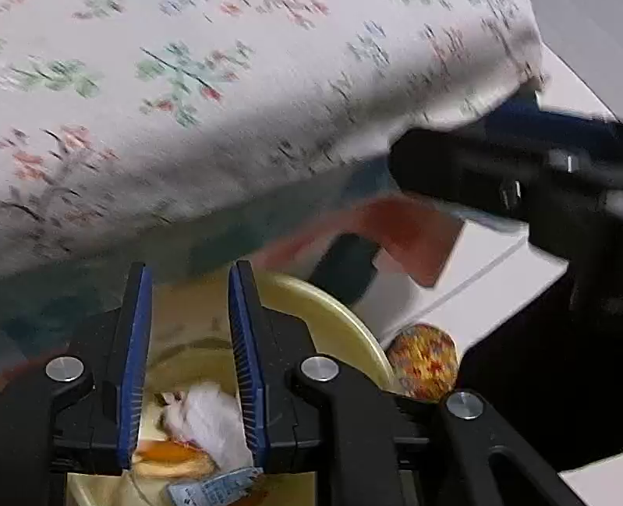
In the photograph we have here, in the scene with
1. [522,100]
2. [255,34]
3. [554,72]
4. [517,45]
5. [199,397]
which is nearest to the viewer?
[255,34]

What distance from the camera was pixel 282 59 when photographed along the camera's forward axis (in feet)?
0.624

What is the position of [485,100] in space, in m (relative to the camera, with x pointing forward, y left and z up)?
(0.279, -0.113, 0.088)

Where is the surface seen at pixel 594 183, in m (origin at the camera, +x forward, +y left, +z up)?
(0.084, -0.058, 0.010)

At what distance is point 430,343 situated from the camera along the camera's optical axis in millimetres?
547

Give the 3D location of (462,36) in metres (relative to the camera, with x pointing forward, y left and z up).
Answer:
(0.237, -0.089, 0.111)

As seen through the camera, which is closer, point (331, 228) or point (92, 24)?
point (92, 24)

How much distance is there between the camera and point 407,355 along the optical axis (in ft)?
1.755

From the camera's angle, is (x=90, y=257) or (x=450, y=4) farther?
(x=450, y=4)

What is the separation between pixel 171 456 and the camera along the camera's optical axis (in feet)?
1.493

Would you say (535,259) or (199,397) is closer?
(199,397)

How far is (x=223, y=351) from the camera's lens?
45.2 cm

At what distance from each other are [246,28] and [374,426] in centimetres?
18.2

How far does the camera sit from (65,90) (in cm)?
15.7

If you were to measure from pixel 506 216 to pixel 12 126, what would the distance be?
15.9 centimetres

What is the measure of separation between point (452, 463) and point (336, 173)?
0.183 meters

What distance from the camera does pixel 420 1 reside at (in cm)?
23.9

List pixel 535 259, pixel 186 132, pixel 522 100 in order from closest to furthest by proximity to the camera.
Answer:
pixel 186 132, pixel 522 100, pixel 535 259

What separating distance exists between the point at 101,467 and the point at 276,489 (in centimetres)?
44.6

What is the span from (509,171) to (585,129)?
79 millimetres

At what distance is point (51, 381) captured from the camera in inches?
2.80

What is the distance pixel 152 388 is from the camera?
0.460 m

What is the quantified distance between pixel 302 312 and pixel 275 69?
0.658 ft
